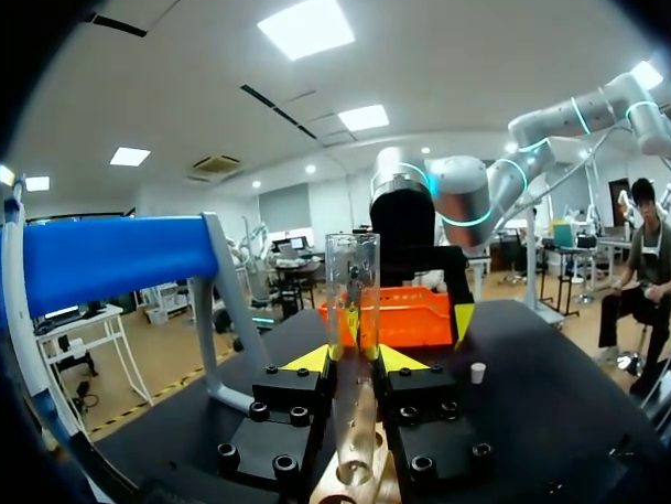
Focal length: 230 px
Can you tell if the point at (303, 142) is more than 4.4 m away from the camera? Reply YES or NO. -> NO
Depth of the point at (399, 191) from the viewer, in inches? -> Around 8.9 in
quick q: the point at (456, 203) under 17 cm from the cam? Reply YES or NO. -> NO
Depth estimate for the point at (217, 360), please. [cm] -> Around 189.2 cm
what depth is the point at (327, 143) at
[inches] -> Around 144.0 in
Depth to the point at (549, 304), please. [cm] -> Around 168.8 cm
